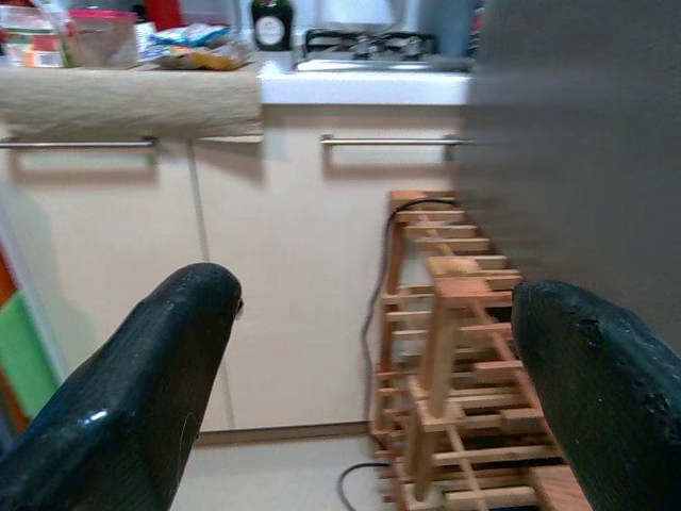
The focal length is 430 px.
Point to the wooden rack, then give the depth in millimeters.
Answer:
(447, 350), 484 millimeters

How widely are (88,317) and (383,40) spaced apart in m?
0.712

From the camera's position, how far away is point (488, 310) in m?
0.446

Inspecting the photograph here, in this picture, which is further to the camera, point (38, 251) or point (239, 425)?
point (239, 425)

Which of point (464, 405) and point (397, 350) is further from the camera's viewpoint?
point (397, 350)

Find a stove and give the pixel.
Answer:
(368,48)

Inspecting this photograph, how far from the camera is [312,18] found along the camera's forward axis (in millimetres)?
975

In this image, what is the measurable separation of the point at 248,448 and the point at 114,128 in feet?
2.346

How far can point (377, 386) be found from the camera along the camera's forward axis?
824 mm

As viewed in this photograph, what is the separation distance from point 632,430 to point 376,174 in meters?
0.616

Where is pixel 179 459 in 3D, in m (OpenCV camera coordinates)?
(-0.027, 0.035, 0.072)

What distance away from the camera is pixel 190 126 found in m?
0.584

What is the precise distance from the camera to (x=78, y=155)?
606 mm

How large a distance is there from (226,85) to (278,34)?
46.6cm

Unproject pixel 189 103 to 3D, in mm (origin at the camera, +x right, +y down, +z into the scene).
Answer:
(-200, -194, 569)

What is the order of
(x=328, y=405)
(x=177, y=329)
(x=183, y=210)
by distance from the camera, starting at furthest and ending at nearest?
(x=328, y=405), (x=183, y=210), (x=177, y=329)

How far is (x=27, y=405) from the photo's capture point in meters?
0.739

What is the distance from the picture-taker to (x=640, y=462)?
6.3cm

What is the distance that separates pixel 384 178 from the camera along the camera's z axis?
66.8 centimetres
